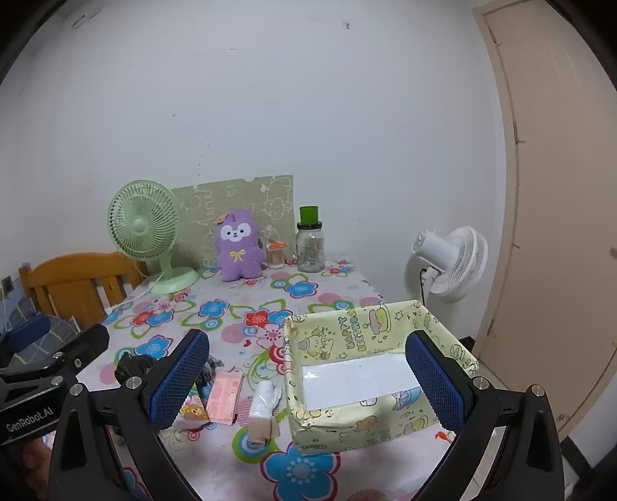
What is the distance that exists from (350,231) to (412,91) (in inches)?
24.57

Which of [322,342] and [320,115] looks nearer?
[322,342]

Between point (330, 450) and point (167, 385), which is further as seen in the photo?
point (330, 450)

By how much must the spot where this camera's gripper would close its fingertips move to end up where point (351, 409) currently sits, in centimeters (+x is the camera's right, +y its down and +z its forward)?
(3.6, 8.2, 3.6)

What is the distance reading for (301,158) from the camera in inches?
28.13

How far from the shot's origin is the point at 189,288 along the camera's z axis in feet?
2.071

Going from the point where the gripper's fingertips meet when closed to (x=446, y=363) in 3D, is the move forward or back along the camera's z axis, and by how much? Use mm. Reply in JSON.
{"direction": "back", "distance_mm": 54}

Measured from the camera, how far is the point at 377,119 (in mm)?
697

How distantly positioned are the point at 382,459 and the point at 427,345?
0.204 meters

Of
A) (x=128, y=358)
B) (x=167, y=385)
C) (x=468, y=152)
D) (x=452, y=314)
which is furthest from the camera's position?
(x=452, y=314)

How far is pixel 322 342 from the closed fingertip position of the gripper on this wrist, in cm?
19.9

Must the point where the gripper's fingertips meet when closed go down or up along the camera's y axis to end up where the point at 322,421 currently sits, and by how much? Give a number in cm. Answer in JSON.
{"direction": "down", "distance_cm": 8.8}

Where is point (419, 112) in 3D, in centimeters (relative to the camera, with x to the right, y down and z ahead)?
(43.1, -58.1, 70.0)

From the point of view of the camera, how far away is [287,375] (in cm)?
20.7

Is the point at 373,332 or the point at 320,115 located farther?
the point at 320,115

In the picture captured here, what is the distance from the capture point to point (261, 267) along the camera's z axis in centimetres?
74.6

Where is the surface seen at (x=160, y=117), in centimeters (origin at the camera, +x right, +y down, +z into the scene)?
(-49.1, -49.4, 57.5)

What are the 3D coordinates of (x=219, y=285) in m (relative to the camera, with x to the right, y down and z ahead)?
(-0.247, 0.060, 0.638)

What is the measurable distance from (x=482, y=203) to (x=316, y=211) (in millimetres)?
851

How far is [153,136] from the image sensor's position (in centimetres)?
59.4

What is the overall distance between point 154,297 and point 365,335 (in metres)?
0.574

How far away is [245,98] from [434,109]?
713mm

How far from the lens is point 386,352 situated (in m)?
0.336

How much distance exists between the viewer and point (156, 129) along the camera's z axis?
587 millimetres

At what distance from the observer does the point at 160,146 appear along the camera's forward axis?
613 millimetres

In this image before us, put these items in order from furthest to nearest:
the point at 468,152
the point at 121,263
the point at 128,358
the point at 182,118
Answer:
the point at 468,152 > the point at 121,263 > the point at 182,118 > the point at 128,358

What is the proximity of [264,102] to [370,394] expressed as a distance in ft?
2.654
